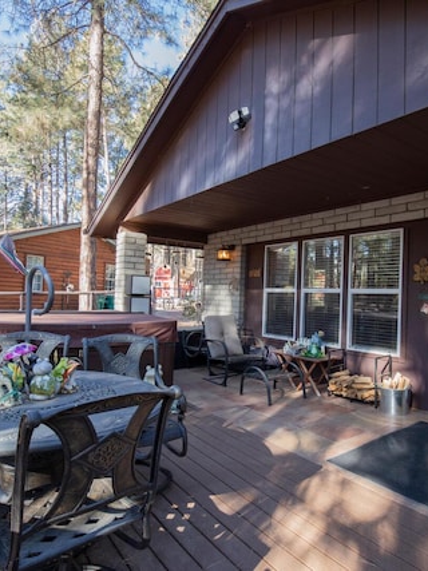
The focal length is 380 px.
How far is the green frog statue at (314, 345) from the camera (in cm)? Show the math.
Edges: (316, 330), (316, 358)
Real size ≈ 33.0 cm
Size in pixels = 358 − 330 = 28 px
Depth = focal length × real size / size in pixels = 380 × 33.0 / 28 = 447.9 cm
